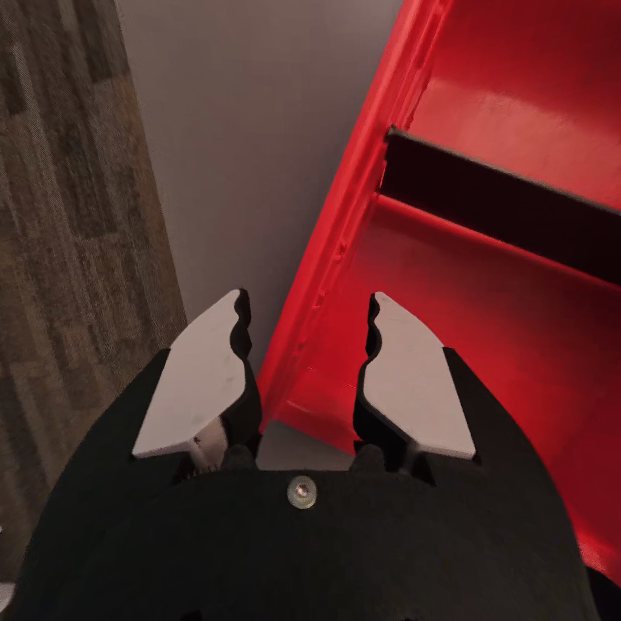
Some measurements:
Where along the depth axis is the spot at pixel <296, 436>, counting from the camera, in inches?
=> 8.2 in
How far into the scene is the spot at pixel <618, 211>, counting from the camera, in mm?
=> 95 mm
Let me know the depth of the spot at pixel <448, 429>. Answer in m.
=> 0.065 m
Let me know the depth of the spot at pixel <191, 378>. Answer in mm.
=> 79 mm
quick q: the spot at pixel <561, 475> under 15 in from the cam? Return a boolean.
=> True
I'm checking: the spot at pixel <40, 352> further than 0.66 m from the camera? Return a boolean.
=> True
